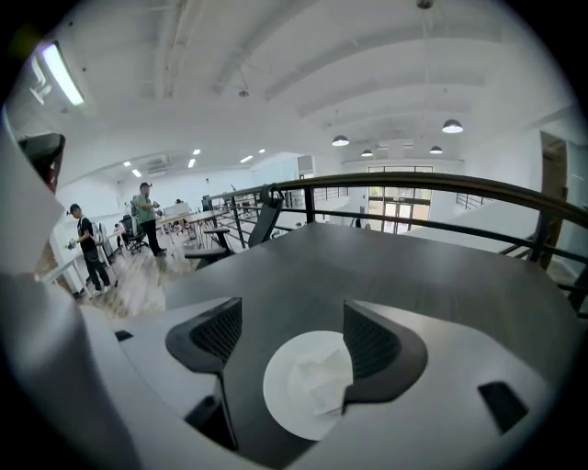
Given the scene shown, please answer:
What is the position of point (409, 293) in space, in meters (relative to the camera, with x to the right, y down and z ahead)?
(0.256, 0.132, 0.245)

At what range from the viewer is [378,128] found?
14.546ft

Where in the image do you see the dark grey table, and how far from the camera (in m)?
(386, 266), 0.351 m

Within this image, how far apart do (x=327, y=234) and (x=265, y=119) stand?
15.585 feet

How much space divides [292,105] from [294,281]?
5514 mm

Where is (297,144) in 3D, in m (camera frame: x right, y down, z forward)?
(0.088, -3.356, 4.646)

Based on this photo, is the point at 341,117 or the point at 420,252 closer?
the point at 420,252

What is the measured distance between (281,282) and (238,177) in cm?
728.5

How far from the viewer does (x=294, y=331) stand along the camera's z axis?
0.213 m

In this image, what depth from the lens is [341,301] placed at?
266 mm

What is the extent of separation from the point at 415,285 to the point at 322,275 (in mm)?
239

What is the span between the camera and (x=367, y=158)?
6.065 metres

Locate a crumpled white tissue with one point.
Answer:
(320,378)

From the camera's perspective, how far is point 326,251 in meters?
0.487

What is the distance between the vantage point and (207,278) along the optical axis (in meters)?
0.377

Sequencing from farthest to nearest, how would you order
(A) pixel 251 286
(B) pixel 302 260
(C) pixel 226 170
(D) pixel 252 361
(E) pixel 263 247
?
(C) pixel 226 170 > (E) pixel 263 247 > (B) pixel 302 260 > (A) pixel 251 286 > (D) pixel 252 361

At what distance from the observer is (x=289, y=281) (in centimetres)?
34.8

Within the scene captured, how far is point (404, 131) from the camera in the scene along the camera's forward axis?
4.148m

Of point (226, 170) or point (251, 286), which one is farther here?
point (226, 170)
